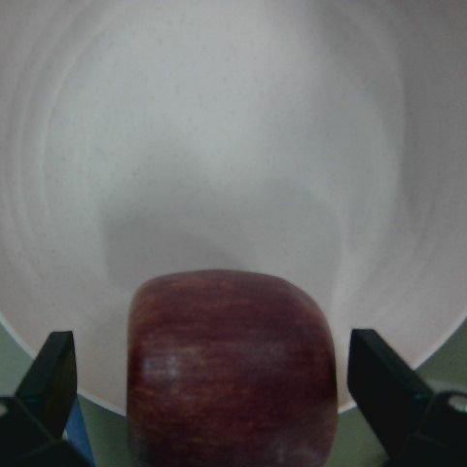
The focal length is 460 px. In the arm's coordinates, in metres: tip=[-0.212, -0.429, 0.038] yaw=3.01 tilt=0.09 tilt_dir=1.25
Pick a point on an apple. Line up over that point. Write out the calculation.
Apple: at (232, 379)
Going straight down, the gripper lands at: (210, 342)
Error right in the picture ≈ 0.004 m
Error up in the picture ≈ 0.011 m, ignoring height (the point only appears below the landing spot because of the viewpoint)
Picture right, in the arm's axes = (cos(yaw), sin(yaw)) = (cos(3.01), sin(3.01)) = (-0.991, 0.131)
Picture up, in the arm's axes = (-sin(yaw), cos(yaw)) = (-0.131, -0.991)
Move = error right × picture right + error up × picture up = 0.004 × (-0.991, 0.131) + 0.011 × (-0.131, -0.991) = (-0.005, -0.010) m
New position = tip + move = (-0.212, -0.429) + (-0.005, -0.010) = (-0.217, -0.439) m
Distance to move = √((-0.005)² + (-0.010)²) = 0.011 m
Lined up before moving (within 0.02 m)? 0.011 < 0.02, so yes
